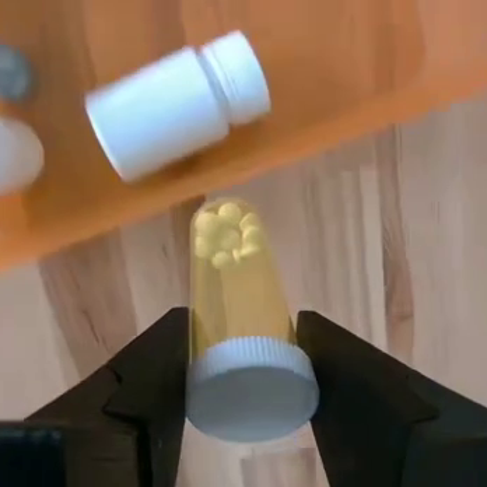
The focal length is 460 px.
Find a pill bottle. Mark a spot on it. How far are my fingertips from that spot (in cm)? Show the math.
Where the fingertips would meet: pixel (249, 335), depth ≈ 11.0 cm
Pill bottle: pixel (165, 112), depth ≈ 17.7 cm
Forward = object depth - fingertip depth = 17.7 - 11.0 = 6.7 cm
Right of the fingertips ≈ -2.7 cm
Down from the fingertips ≈ -7.5 cm
Total distance = √(forward² + right² + down²) = √(6.7² + (-2.7)² + (-7.5)²) = 10.4 cm
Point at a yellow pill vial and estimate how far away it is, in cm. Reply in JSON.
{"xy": [252, 393], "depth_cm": 8.3}
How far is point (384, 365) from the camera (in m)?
0.078
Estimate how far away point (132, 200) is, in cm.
22.4
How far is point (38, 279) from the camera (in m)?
0.229
